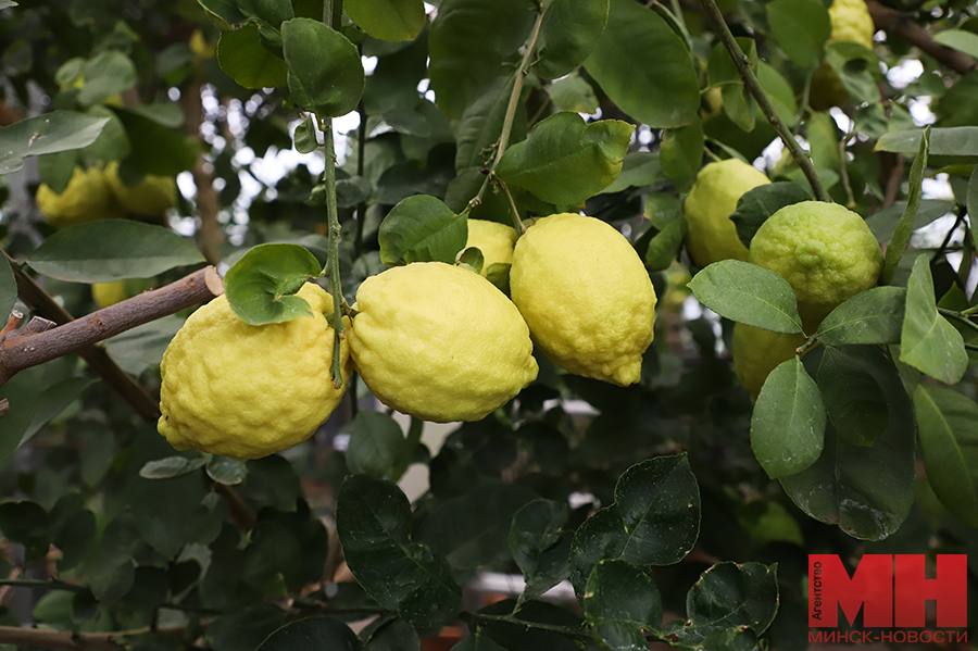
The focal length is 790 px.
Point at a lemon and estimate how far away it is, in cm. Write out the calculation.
Location: (249, 380)
Edge pixels: (160, 417), (345, 346)
Apparent span = sqrt((345 - 160)^2 + (417 - 346)^2) = 198 px
Real span: about 9.4 cm
Distance from the camera = focal length * real span / apparent span = 790 * 9.4 / 198 = 37.5 cm
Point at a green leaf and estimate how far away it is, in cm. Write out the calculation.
Location: (112, 252)
Edge pixels: (27, 259), (195, 248)
Apparent span = sqrt((195 - 27)^2 + (259 - 248)^2) = 168 px
Real span: about 11.3 cm
Distance from the camera = focal length * real span / apparent span = 790 * 11.3 / 168 = 53.1 cm
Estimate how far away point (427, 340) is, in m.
0.376
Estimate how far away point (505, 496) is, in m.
0.550
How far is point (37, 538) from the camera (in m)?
0.577
